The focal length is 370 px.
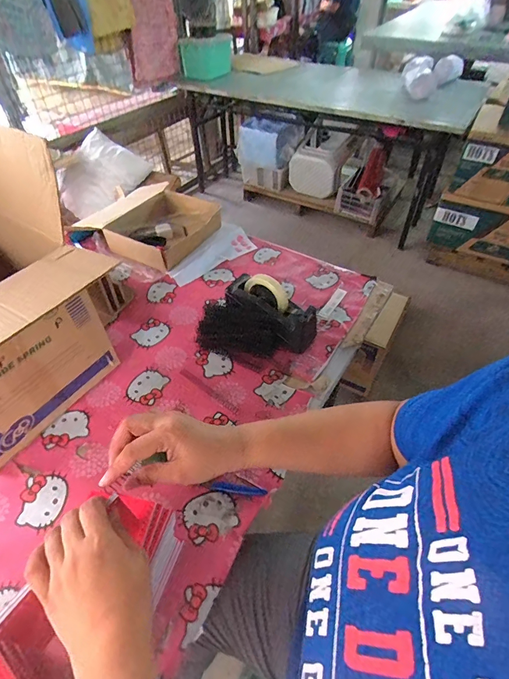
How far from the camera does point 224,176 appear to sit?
2.70 m

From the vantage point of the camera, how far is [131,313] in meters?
0.87

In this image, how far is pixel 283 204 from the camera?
2.48m

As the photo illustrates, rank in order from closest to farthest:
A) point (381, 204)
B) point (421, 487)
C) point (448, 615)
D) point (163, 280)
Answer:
1. point (448, 615)
2. point (421, 487)
3. point (163, 280)
4. point (381, 204)

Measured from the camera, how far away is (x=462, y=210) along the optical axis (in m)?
1.87

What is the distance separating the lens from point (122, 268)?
3.182 feet

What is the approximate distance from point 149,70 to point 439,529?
2517 millimetres

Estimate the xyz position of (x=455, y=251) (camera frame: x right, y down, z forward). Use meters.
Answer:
(1.100, -0.479, 2.022)

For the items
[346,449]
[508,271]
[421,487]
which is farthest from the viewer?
[508,271]

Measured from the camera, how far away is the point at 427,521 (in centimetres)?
25.6

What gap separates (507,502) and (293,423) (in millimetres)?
233

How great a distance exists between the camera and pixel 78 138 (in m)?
1.89

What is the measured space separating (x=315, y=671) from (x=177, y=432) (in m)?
0.22

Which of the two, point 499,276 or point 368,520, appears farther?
point 499,276

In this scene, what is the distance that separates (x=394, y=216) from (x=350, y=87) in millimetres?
826

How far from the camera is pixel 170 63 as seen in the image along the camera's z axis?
6.705 feet

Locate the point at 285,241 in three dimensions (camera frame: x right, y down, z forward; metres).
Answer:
(0.242, -0.759, 2.876)

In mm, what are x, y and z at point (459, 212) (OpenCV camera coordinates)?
(1036, -644, 1872)

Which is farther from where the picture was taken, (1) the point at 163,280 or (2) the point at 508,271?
(2) the point at 508,271

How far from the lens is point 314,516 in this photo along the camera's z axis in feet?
2.63

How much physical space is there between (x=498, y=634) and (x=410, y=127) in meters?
2.08

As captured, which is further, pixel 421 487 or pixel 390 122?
pixel 390 122

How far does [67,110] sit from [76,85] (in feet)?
0.41
